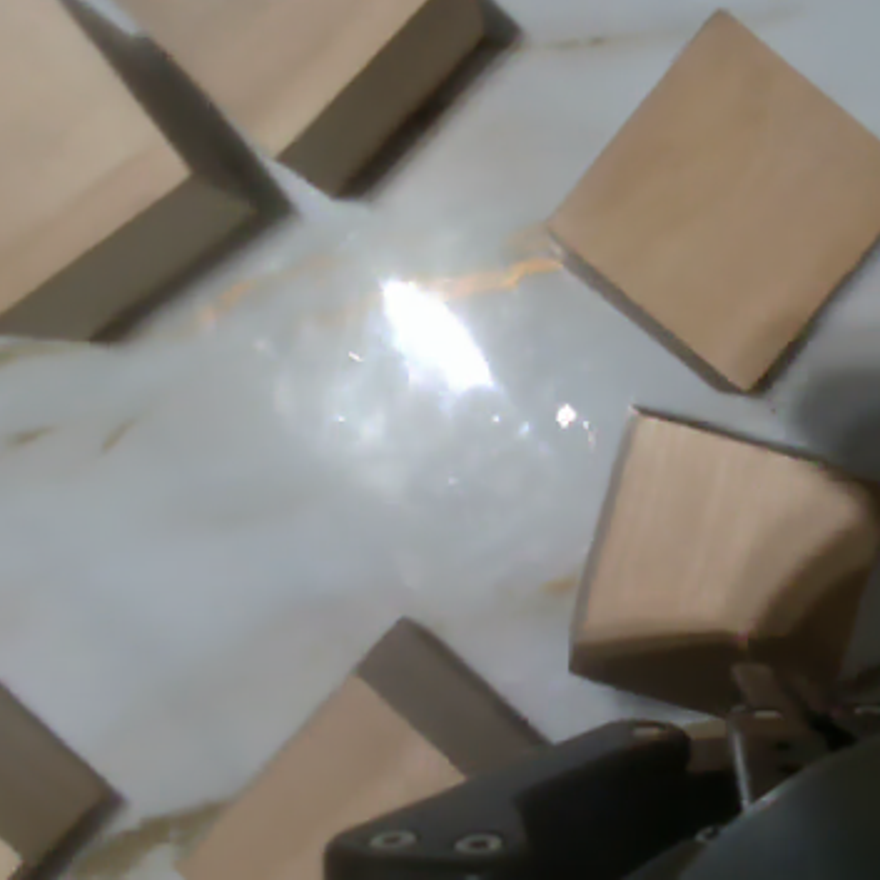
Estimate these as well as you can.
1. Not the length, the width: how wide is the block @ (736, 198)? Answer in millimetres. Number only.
57
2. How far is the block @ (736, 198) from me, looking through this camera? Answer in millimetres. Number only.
244
